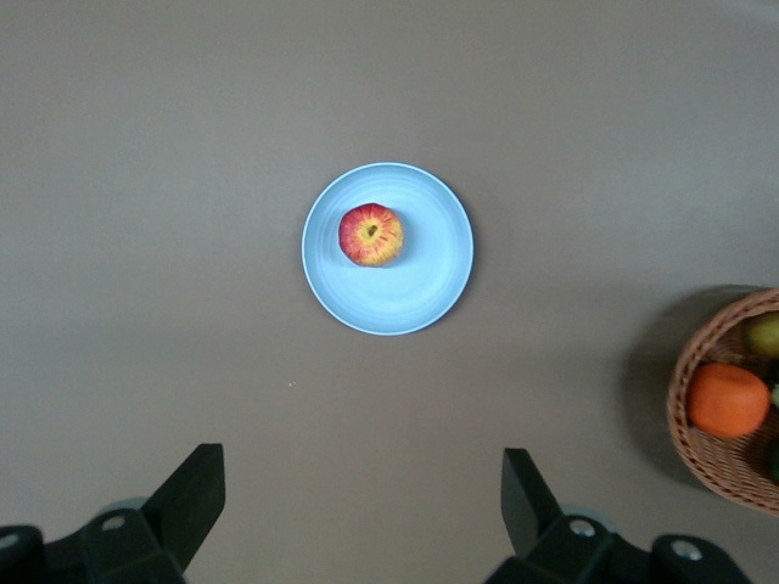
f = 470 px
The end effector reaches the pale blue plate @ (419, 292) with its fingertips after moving 1.6 in to the right, 1.3 in up and 15.8 in forward.
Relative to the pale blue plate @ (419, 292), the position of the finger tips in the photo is lower.
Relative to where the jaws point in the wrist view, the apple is 3.9 in up.
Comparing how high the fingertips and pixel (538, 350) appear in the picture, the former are lower.
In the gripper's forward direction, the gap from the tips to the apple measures 13.8 in.
